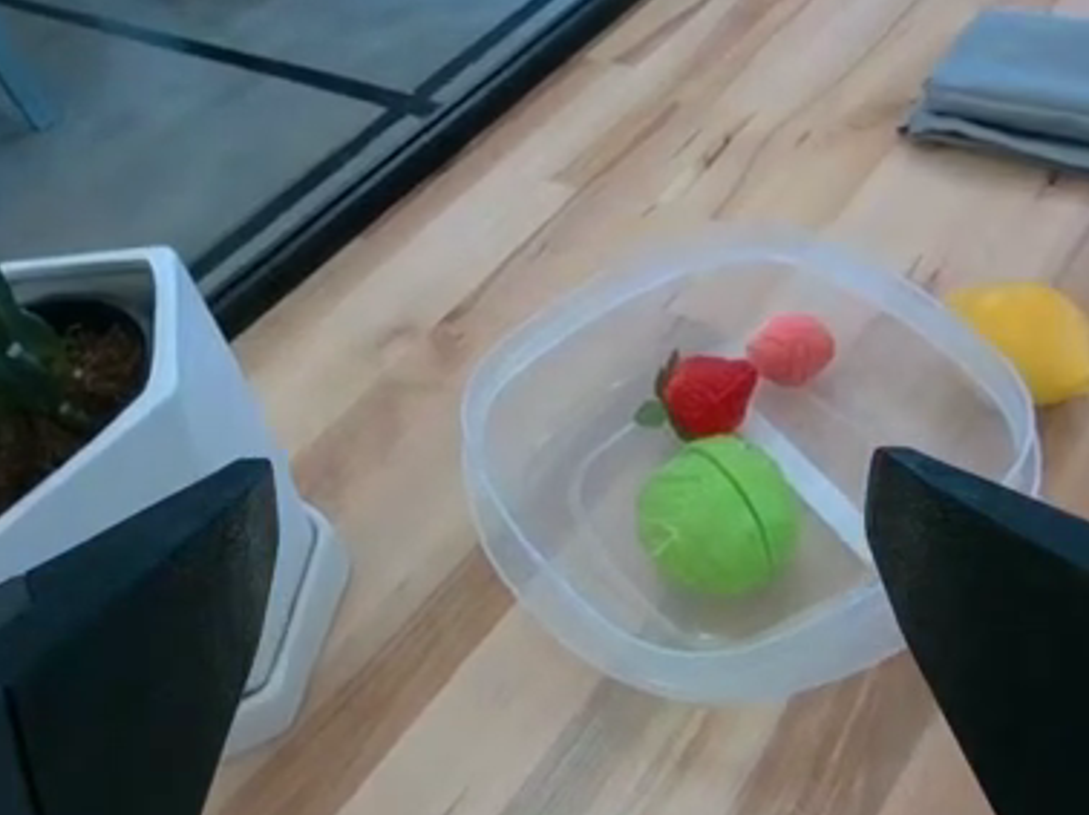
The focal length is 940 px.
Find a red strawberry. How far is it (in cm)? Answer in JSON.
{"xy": [707, 384], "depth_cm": 34.7}
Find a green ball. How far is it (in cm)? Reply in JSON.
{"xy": [718, 499], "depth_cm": 29.4}
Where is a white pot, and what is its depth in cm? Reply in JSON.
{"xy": [188, 427], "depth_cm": 26.1}
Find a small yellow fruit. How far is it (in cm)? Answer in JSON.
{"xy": [1027, 318], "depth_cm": 32.9}
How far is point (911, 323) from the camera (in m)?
0.333
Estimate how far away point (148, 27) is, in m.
3.538
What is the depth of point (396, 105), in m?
2.602
